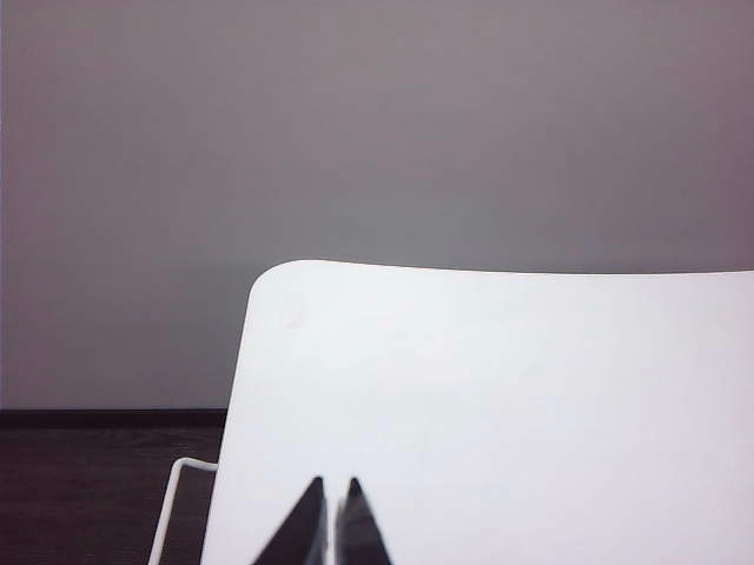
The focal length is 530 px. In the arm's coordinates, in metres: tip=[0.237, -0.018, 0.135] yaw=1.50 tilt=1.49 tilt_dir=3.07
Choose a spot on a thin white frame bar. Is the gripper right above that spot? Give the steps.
Thin white frame bar: pixel (167, 506)
Spot straight below the gripper: below the picture
Gap right in the picture ≈ -0.123 m
Gap up in the picture ≈ 0.139 m
Picture right, in the arm's axes = (cos(yaw), sin(yaw)) = (cos(1.50), sin(1.50)) = (0.071, 0.997)
Picture up, in the arm's axes = (-sin(yaw), cos(yaw)) = (-0.997, 0.071)
Move = gap right × picture right + gap up × picture up = -0.123 × (0.071, 0.997) + 0.139 × (-0.997, 0.071) = (-0.147, -0.113) m
New position = tip + move = (0.237, -0.018) + (-0.147, -0.113) = (0.090, -0.131) m
Distance to move = √((-0.147)² + (-0.113)²) = 0.185 m
Lined up (within 0.02 m)? 0.185 ≥ 0.02, so no
